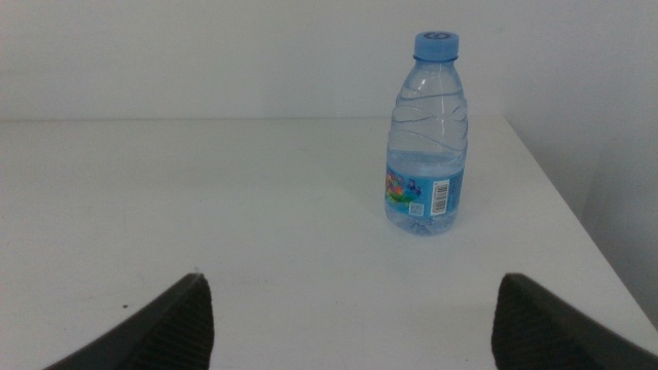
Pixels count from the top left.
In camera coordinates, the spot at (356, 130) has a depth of 24 inches.
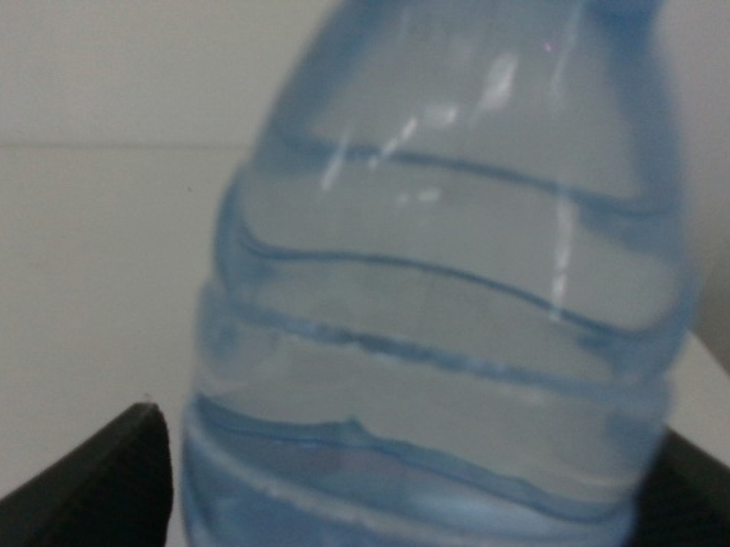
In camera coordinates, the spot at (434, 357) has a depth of 9 inches.
